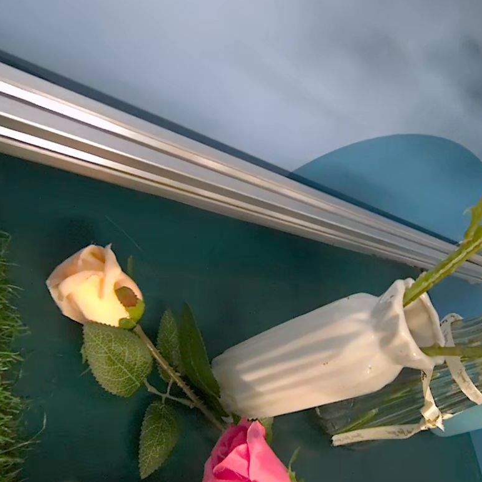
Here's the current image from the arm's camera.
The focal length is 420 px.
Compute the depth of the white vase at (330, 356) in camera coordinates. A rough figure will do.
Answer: 25 cm
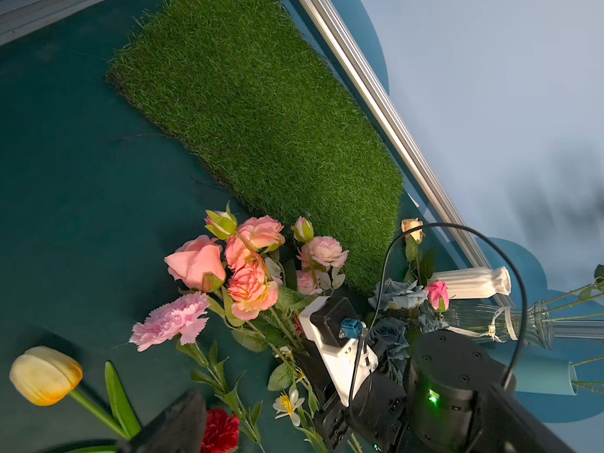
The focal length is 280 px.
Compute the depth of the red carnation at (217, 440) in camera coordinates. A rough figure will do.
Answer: 8 cm
